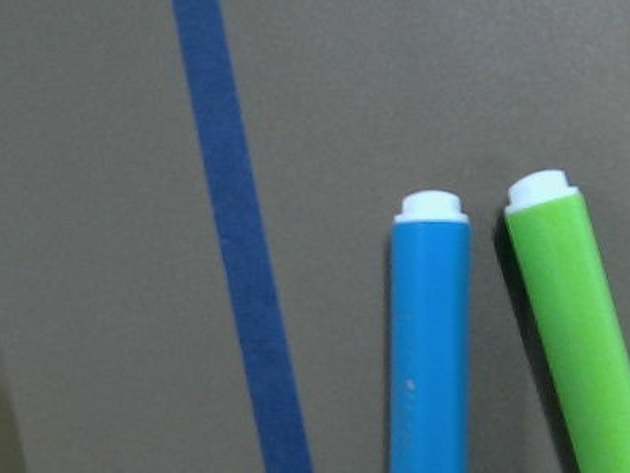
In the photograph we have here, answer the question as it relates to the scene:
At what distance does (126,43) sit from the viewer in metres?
0.17

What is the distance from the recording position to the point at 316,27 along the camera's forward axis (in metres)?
0.16

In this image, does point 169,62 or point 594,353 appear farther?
point 169,62

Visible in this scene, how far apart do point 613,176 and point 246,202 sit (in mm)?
79

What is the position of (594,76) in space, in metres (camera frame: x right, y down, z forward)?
(0.059, -0.034, 0.154)

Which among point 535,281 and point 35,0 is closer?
point 535,281

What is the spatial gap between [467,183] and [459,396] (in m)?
0.04

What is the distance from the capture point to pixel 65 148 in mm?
165

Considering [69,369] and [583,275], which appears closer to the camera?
[583,275]

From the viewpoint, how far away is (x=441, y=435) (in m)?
0.14

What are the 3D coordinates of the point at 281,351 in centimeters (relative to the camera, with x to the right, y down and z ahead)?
(-0.7, 2.5, 15.7)

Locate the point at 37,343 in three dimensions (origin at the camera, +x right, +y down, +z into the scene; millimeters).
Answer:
(-60, 24, 163)

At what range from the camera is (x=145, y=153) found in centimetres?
16.3

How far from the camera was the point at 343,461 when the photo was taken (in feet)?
0.51

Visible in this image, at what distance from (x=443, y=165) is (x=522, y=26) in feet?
0.11

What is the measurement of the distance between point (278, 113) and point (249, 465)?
7.6 centimetres

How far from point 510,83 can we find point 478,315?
5.0cm

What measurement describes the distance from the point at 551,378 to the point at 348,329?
1.75 inches

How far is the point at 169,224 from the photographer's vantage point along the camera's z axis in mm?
162

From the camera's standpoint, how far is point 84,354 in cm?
16.2

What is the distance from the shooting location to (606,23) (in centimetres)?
15.5
